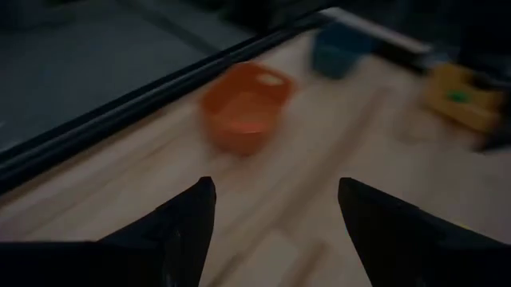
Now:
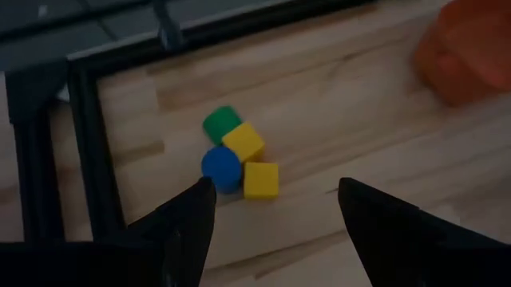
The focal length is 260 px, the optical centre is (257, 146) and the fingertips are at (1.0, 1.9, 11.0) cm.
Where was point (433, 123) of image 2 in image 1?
[240, 172]
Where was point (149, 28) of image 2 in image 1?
out of view
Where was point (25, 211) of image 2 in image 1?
out of view
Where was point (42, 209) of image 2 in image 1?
out of view
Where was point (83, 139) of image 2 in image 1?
out of view
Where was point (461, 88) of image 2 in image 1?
[243, 143]
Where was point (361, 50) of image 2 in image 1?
[163, 143]
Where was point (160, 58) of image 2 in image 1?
out of view
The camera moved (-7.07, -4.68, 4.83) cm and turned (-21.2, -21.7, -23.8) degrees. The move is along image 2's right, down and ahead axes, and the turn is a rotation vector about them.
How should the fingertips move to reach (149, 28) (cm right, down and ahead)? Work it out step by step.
Match in image 1: out of view, so can't triangulate
Depth ≈ 27.9 cm
Right of the camera ≈ -11.7 cm
Down from the camera ≈ -12.8 cm
From the fingertips = (right, down, depth) - fingertips = (-11.7, -12.8, 27.9) - (1.0, 1.9, 11.0) = (-12.7, -14.7, 16.9) cm
Between the fingers? no
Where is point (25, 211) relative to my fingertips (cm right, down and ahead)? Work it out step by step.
Match in image 1: out of view, so can't triangulate
Depth ≈ 22.0 cm
Right of the camera ≈ -19.9 cm
Down from the camera ≈ 5.6 cm
From the fingertips = (right, down, depth) - fingertips = (-19.9, 5.6, 22.0) - (1.0, 1.9, 11.0) = (-20.9, 3.7, 11.0) cm
Between the fingers? no
